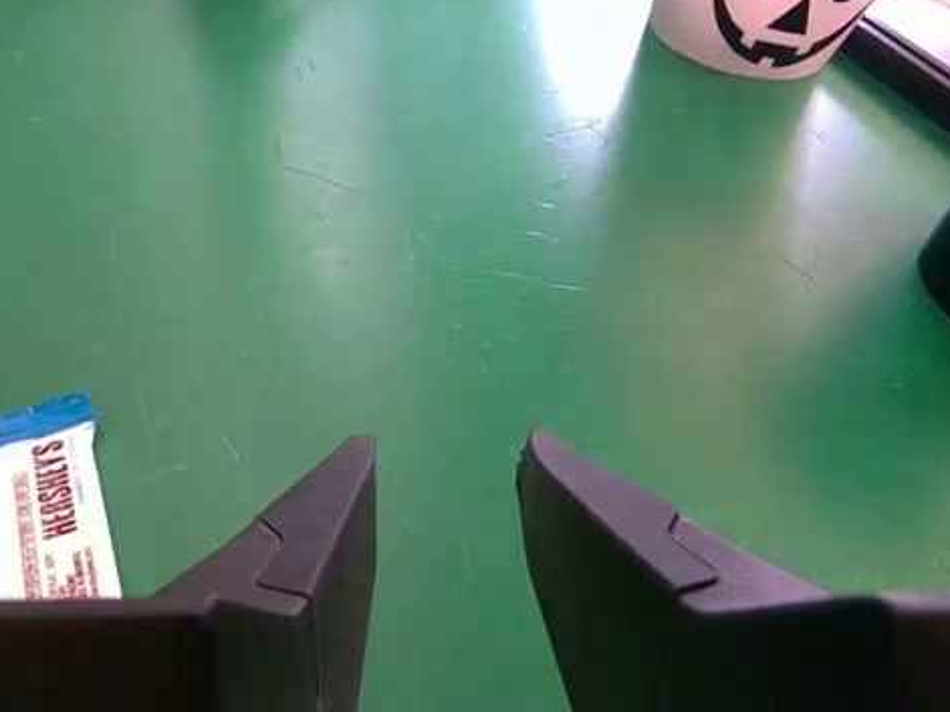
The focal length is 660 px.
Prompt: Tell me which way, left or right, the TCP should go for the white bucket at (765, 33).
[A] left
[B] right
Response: [B]

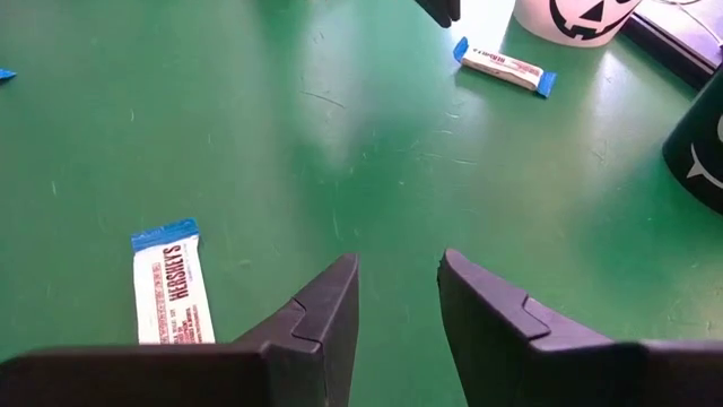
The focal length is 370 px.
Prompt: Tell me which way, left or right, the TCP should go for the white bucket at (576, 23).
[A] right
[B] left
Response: [A]

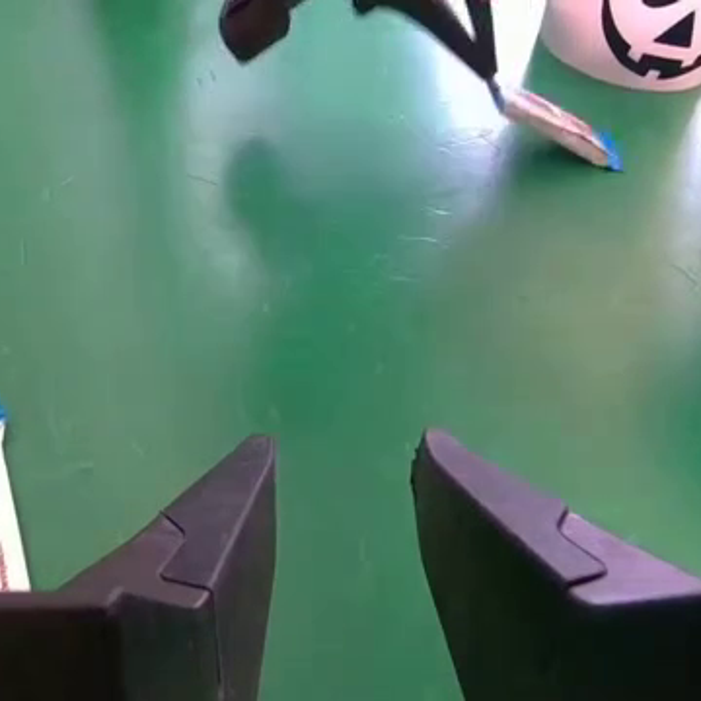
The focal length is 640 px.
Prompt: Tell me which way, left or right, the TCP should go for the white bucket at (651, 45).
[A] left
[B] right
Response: [B]

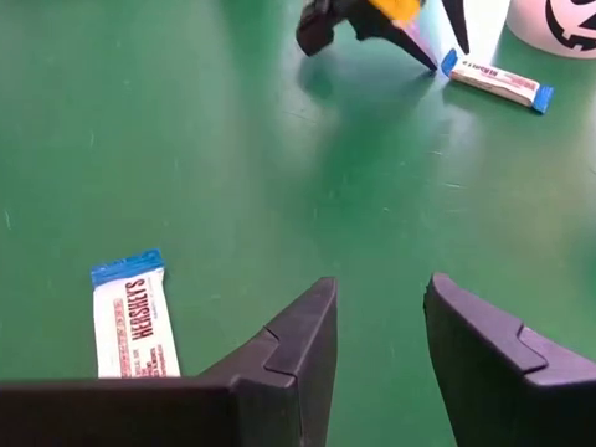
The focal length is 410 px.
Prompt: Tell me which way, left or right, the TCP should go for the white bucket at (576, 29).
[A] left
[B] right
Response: [B]

